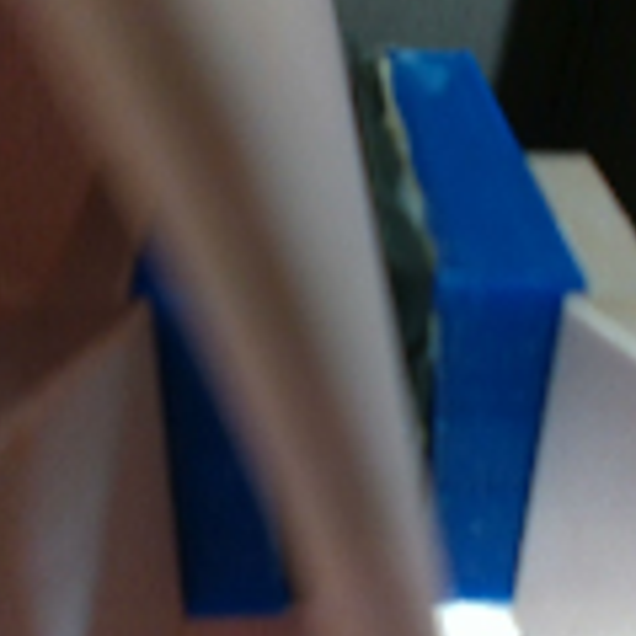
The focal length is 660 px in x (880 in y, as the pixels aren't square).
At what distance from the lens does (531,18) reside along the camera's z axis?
0.624 meters

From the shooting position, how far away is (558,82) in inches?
25.17

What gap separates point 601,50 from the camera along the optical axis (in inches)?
25.04

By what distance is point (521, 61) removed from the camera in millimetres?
631

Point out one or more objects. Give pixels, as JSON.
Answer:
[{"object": "clamp", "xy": [499, 435]}, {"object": "pink cup", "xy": [291, 280]}]

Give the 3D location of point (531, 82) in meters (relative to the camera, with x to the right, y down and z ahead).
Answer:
(0.203, -0.168, 0.637)

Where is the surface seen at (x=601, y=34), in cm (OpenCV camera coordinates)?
(26.7, -20.0, 63.3)

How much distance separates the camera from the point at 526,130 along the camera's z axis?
646mm

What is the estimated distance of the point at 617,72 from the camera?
64.0 centimetres

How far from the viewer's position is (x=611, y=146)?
25.80 inches

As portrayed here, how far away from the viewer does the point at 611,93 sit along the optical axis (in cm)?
64.4
